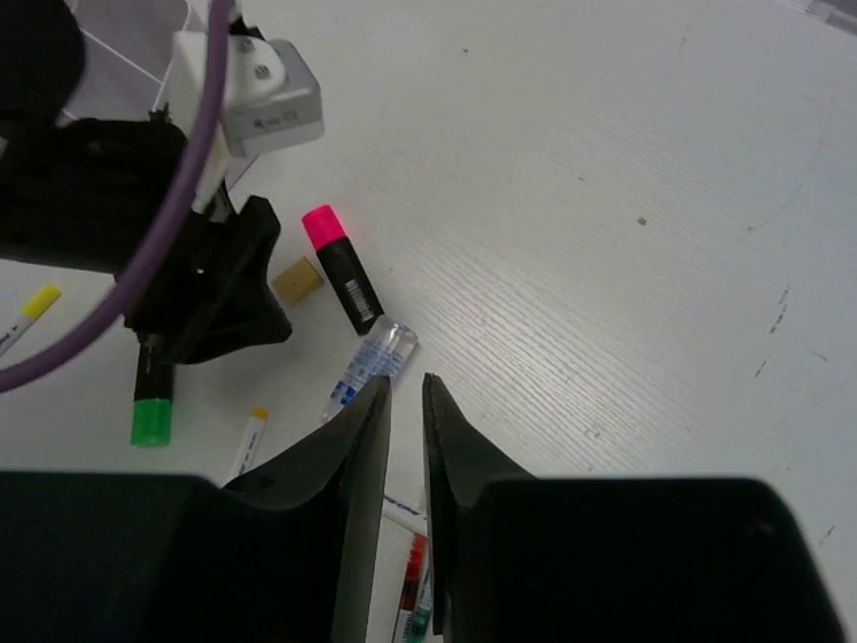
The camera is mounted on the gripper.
Moving straight along its axis, the tool tip reaches the level of the yellowish eraser at (299, 280) after 195 millimeters.
Lining my fingers up with the green highlighter at (153, 391) takes a sideways move of 198 millimeters to the left.
Relative to the jaws, the side-to-side position of the yellowish eraser at (299, 280) is 92 millimeters to the left.
